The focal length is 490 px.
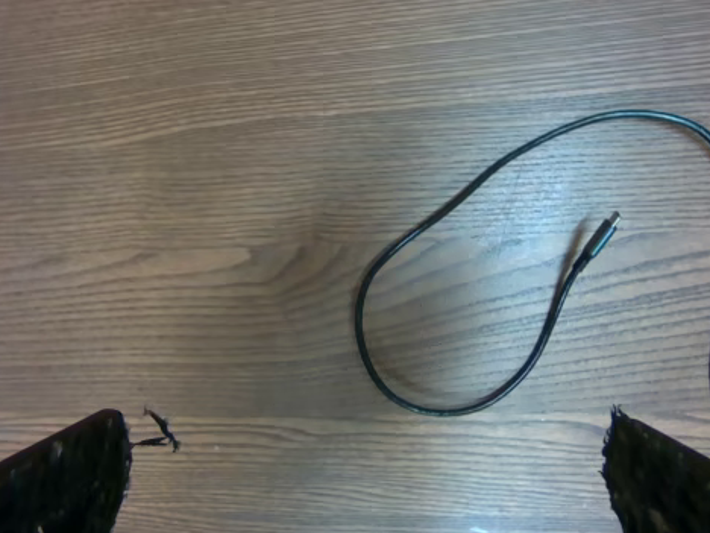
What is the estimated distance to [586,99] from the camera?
31.5 cm

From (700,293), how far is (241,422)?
0.33 meters

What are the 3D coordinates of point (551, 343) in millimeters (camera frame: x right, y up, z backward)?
(132, -52, -325)

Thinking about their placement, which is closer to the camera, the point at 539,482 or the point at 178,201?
the point at 539,482

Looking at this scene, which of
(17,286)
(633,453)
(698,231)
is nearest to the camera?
(633,453)

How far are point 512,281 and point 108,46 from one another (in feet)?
1.10

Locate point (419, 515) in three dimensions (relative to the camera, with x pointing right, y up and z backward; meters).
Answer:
(0.046, -0.175, -0.345)

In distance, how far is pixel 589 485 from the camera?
0.33 metres

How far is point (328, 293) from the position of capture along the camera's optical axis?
13.67 inches

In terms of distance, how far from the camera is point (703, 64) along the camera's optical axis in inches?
11.94

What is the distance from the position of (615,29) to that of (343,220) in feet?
0.71

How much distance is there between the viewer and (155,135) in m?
0.36

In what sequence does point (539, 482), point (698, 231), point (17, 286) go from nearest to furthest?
point (698, 231) < point (539, 482) < point (17, 286)

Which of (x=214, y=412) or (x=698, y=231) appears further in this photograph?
(x=214, y=412)

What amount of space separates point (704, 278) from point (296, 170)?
280 millimetres

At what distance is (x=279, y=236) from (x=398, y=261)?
3.36 inches

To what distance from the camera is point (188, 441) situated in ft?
1.21

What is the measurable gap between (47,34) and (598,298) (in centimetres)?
43.8

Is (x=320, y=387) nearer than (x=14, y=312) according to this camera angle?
Yes

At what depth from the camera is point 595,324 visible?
32.1cm

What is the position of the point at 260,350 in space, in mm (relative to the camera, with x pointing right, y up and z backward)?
(-68, -60, -357)

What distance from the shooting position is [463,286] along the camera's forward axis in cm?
33.3

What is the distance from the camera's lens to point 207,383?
0.36m
